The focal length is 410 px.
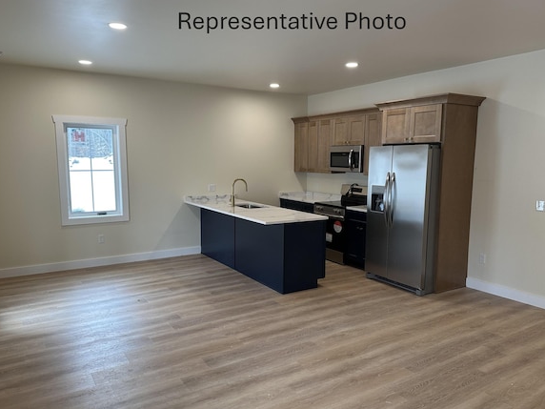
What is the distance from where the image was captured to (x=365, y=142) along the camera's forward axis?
19.8 feet

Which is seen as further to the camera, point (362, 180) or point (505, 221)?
point (362, 180)

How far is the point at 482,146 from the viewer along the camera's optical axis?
15.7 ft

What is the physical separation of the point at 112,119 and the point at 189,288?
105 inches

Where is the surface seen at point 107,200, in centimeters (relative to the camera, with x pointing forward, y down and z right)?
(603, -5, -241)

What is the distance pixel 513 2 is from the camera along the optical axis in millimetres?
2913

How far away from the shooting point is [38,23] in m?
3.55

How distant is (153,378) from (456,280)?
3.72m

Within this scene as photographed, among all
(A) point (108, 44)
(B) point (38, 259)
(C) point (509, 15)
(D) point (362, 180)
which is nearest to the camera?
(C) point (509, 15)

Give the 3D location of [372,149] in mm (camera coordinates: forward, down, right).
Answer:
(5157, -693, 1252)

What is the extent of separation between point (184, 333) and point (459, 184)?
11.4ft

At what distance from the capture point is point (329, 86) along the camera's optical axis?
21.3 feet

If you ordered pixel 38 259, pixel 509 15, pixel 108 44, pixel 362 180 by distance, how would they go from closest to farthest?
1. pixel 509 15
2. pixel 108 44
3. pixel 38 259
4. pixel 362 180

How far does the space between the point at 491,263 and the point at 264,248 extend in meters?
2.67

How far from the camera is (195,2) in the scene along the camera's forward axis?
304cm

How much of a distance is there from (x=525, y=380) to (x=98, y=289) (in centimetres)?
435

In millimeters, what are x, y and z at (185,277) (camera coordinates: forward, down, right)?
(5367, 959, -1137)

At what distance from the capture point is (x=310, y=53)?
4449 mm

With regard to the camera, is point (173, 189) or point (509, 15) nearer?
point (509, 15)

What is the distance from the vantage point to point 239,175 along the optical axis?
6.95 meters

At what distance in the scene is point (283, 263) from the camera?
4641 mm

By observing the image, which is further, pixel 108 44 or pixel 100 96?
pixel 100 96

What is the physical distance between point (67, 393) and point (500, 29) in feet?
14.4
